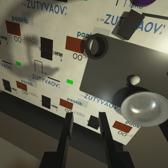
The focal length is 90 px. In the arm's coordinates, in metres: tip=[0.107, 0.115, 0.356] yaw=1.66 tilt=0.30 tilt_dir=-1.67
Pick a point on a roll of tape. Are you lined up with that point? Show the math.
Roll of tape: at (88, 45)
Spot straight below the gripper: (105, 67)
Offset right in the image ~ -0.078 m
Offset up in the image ~ 0.097 m
Image right, in the arm's axes = (cos(yaw), sin(yaw)) = (cos(1.66), sin(1.66)) = (-0.089, 0.996)
Image up, in the arm's axes = (-sin(yaw), cos(yaw)) = (-0.996, -0.089)
Move = offset right * image right + offset up * image up = -0.078 * (-0.089, 0.996) + 0.097 * (-0.996, -0.089) = (-0.090, -0.086) m
Target = tip + move = (0.107, 0.115) + (-0.090, -0.086) = (0.017, 0.029) m
Distance to move = sqrt((-0.090)**2 + (-0.086)**2) = 0.124 m
Lined up (within 0.02 m)? 0.124 >= 0.02, so no
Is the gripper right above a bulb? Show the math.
Bulb: at (134, 81)
Spot straight below the gripper: (105, 67)
Offset right in the image ~ 0.129 m
Offset up in the image ~ -0.046 m
Image right, in the arm's axes = (cos(yaw), sin(yaw)) = (cos(1.66), sin(1.66)) = (-0.089, 0.996)
Image up, in the arm's axes = (-sin(yaw), cos(yaw)) = (-0.996, -0.089)
Move = offset right * image right + offset up * image up = 0.129 * (-0.089, 0.996) + (-0.046) * (-0.996, -0.089) = (0.034, 0.133) m
Target = tip + move = (0.107, 0.115) + (0.034, 0.133) = (0.141, 0.248) m
Distance to move = sqrt(0.034**2 + 0.133**2) = 0.137 m
Lined up (within 0.02 m)? 0.137 >= 0.02, so no
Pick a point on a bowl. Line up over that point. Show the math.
Bowl: at (145, 108)
Spot straight below the gripper: (105, 67)
Offset right in the image ~ 0.213 m
Offset up in the image ~ -0.202 m
Image right, in the arm's axes = (cos(yaw), sin(yaw)) = (cos(1.66), sin(1.66)) = (-0.089, 0.996)
Image up, in the arm's axes = (-sin(yaw), cos(yaw)) = (-0.996, -0.089)
Move = offset right * image right + offset up * image up = 0.213 * (-0.089, 0.996) + (-0.202) * (-0.996, -0.089) = (0.182, 0.230) m
Target = tip + move = (0.107, 0.115) + (0.182, 0.230) = (0.289, 0.345) m
Distance to move = sqrt(0.182**2 + 0.230**2) = 0.293 m
Lined up already (within 0.02 m)? 0.293 >= 0.02, so no
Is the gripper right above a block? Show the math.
Block: at (130, 24)
Spot straight below the gripper: (105, 67)
Offset right in the image ~ 0.077 m
Offset up in the image ~ 0.162 m
Image right, in the arm's axes = (cos(yaw), sin(yaw)) = (cos(1.66), sin(1.66)) = (-0.089, 0.996)
Image up, in the arm's axes = (-sin(yaw), cos(yaw)) = (-0.996, -0.089)
Move = offset right * image right + offset up * image up = 0.077 * (-0.089, 0.996) + 0.162 * (-0.996, -0.089) = (-0.168, 0.062) m
Target = tip + move = (0.107, 0.115) + (-0.168, 0.062) = (-0.061, 0.177) m
Distance to move = sqrt((-0.168)**2 + 0.062**2) = 0.179 m
Lined up (within 0.02 m)? 0.179 >= 0.02, so no
